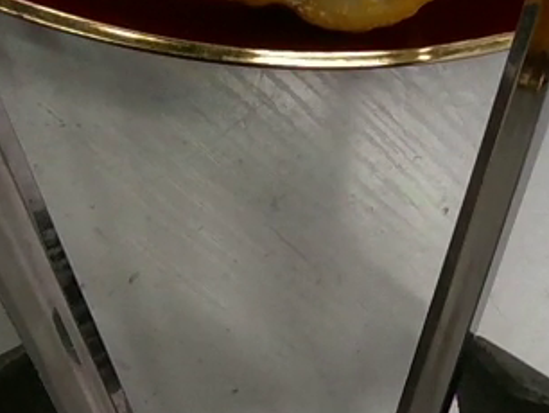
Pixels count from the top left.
Seen from the camera, pixel 130,216 lies at a depth of 0.147 metres.
Along the camera's viewing axis, pixel 483,320 is 0.163 metres out.
Measured from the camera, the farther of pixel 156,96 and pixel 510,103 is pixel 156,96.
Pixel 6,379 is at a depth of 0.118 metres.
The distance from pixel 341,36 to pixel 483,320 is 0.079 metres.
Looking through the camera, pixel 259,13 is about 0.125 metres away.
